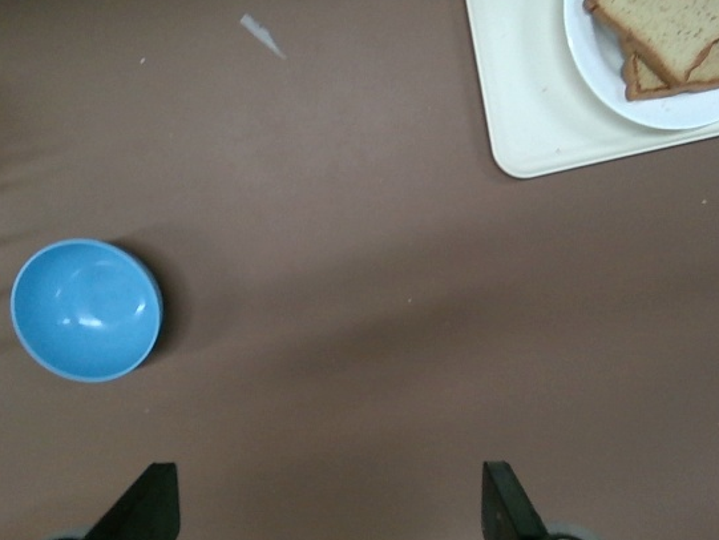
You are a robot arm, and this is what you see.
point (110,306) depth estimate: 0.518 m
point (152,246) depth (from camera): 0.519 m
estimated 3D distance, point (459,325) to point (110,306): 0.356 m
lens-to-point (68,334) distance: 0.508 m
3D dist point (152,246) to point (15,447): 0.271 m
